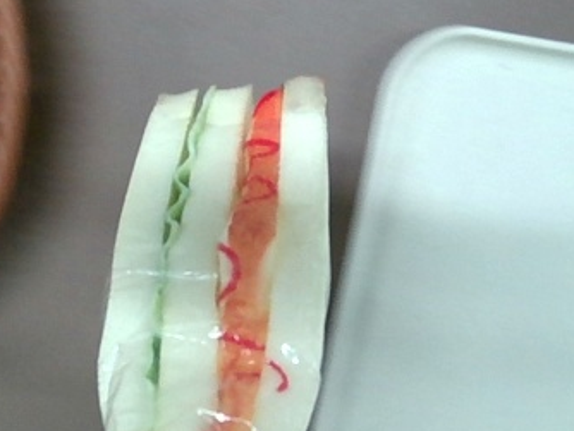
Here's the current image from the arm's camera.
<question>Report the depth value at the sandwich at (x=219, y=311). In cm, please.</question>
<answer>roughly 13.7 cm</answer>
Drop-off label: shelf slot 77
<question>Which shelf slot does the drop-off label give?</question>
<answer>The label gives shelf slot 77.</answer>
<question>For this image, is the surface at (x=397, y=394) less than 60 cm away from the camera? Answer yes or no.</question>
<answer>yes</answer>
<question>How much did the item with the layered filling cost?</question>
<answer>The photo can't show that.</answer>
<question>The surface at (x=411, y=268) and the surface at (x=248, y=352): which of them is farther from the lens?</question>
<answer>the surface at (x=411, y=268)</answer>
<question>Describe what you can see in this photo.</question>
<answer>A layered item that looks like a sandwich, with pale layers and green and orange-red filling, stands on a grey surface. To its right is part of a pale, round-cornered object, and a brownish edge shows at the far left.</answer>
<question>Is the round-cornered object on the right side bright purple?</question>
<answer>No, it is a pale whitish colour with a slight green-blue tint.</answer>
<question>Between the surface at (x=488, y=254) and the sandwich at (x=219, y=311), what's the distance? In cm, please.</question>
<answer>roughly 22.1 cm</answer>
